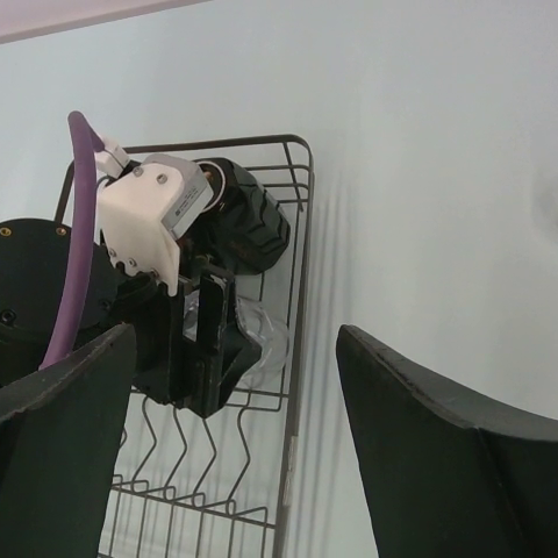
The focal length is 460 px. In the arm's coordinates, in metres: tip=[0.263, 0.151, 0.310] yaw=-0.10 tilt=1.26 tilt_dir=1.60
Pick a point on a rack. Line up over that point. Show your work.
Rack: at (180, 502)
Spot straight below the gripper: (359, 403)
Gap right in the image ≈ -0.174 m
Gap up in the image ≈ -0.086 m
Image right, in the arm's axes = (cos(yaw), sin(yaw)) = (cos(-0.10), sin(-0.10)) = (0.995, -0.100)
Image up, in the arm's axes = (-sin(yaw), cos(yaw)) = (0.100, 0.995)
Move = gap right × image right + gap up × image up = -0.174 × (0.995, -0.100) + (-0.086) × (0.100, 0.995) = (-0.182, -0.068) m
Target = tip + move = (0.263, 0.151) + (-0.182, -0.068) = (0.081, 0.083) m
Length of the move = √((-0.182)² + (-0.068)²) = 0.194 m
Lined up to begin with (within 0.02 m)? 0.194 ≥ 0.02, so no
